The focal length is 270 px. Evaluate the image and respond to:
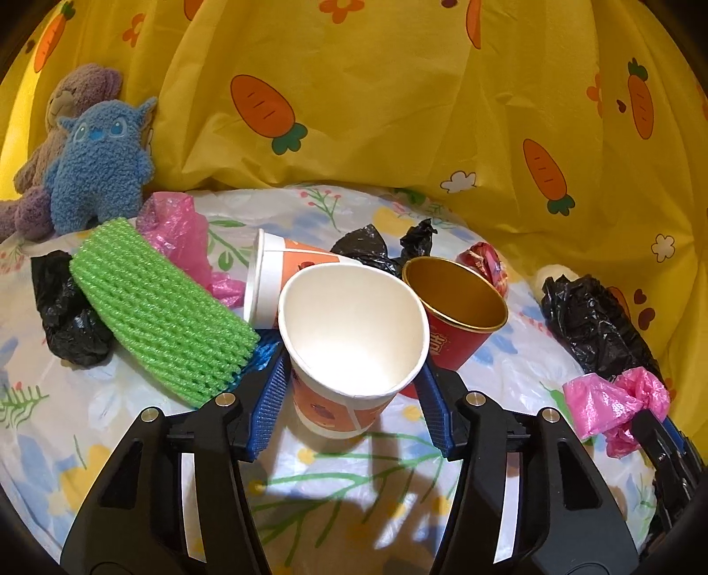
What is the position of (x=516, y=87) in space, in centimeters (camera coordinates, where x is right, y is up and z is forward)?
(31.9, 37.5, 34.2)

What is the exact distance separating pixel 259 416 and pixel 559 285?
41.3 centimetres

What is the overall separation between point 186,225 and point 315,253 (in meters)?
0.095

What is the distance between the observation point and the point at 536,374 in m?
0.217

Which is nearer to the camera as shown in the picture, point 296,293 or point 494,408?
point 494,408

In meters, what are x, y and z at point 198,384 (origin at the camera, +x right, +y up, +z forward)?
(-0.084, -0.056, 0.123)

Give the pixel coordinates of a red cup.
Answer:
(455, 319)

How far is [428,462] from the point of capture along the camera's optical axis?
136 mm

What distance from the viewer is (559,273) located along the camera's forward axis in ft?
1.302

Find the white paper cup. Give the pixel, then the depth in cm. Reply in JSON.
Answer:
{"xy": [351, 341], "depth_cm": 13.6}

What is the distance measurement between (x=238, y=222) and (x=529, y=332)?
39.9cm

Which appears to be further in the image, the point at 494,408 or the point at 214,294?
the point at 214,294

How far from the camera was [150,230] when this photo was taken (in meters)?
0.153

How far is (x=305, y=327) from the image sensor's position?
129mm

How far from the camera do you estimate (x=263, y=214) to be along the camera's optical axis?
35.5 centimetres

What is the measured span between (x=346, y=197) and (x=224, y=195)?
19.1 centimetres

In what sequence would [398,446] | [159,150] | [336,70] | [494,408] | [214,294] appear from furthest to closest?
1. [336,70]
2. [159,150]
3. [214,294]
4. [398,446]
5. [494,408]

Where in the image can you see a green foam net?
(163, 310)

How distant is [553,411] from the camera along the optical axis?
0.202 feet

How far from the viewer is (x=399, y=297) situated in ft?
0.424
